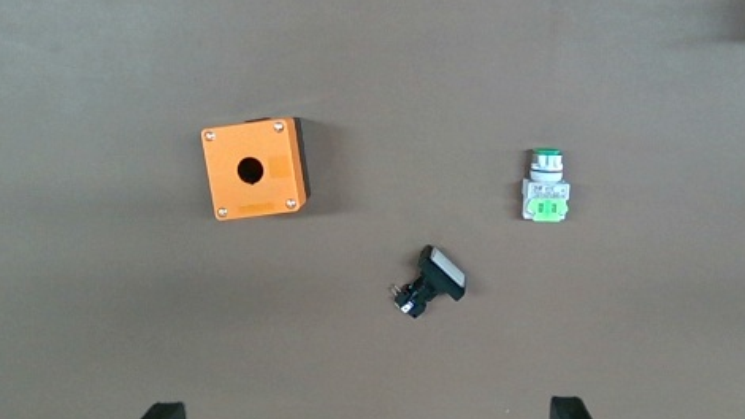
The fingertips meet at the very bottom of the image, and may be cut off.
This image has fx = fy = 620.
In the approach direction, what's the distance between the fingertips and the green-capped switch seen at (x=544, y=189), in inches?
15 in.
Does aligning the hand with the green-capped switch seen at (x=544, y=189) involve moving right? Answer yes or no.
Yes.
